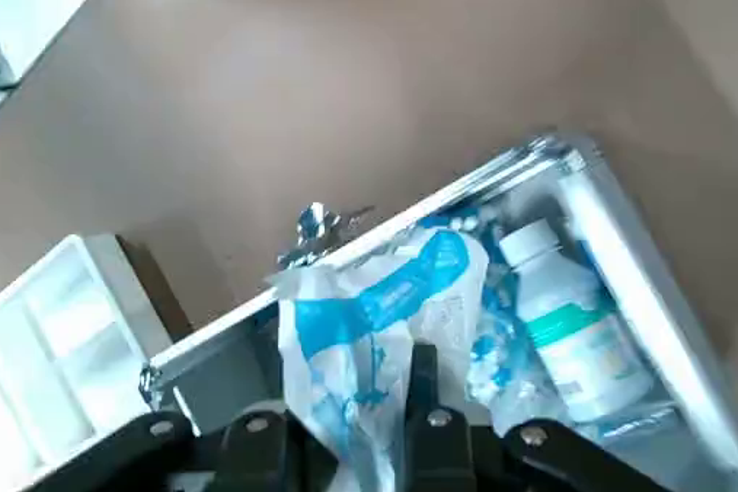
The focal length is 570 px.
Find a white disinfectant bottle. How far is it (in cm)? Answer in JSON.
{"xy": [568, 312], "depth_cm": 27.5}
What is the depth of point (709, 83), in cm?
28.9
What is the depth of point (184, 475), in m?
0.096
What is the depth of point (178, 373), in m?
0.300
